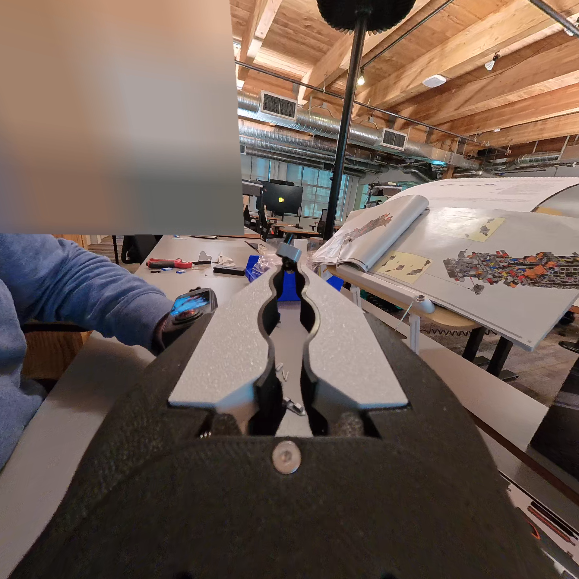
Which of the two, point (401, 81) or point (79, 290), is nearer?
point (79, 290)

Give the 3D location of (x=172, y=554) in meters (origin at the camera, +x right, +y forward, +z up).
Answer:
(-0.018, 0.038, -0.041)

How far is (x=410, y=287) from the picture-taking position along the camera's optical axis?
1.246 feet

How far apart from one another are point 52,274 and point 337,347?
1.532 ft

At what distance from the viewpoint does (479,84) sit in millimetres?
4034

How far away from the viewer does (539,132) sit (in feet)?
16.269

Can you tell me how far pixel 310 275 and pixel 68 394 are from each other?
413mm

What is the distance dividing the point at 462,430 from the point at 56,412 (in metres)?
0.439

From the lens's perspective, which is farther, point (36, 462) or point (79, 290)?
point (79, 290)

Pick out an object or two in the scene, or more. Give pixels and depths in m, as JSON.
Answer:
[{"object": "open instruction booklet", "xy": [470, 251], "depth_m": 0.365}]

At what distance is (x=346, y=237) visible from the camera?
577 millimetres

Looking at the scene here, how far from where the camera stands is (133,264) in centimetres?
306.0

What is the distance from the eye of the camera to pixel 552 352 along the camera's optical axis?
236.9cm

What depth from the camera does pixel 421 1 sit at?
2388 mm

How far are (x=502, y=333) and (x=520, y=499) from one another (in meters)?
0.183

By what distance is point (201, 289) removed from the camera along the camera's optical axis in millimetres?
267

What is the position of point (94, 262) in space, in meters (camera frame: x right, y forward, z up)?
(-0.320, 0.399, 0.044)

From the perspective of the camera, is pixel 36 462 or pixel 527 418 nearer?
pixel 36 462
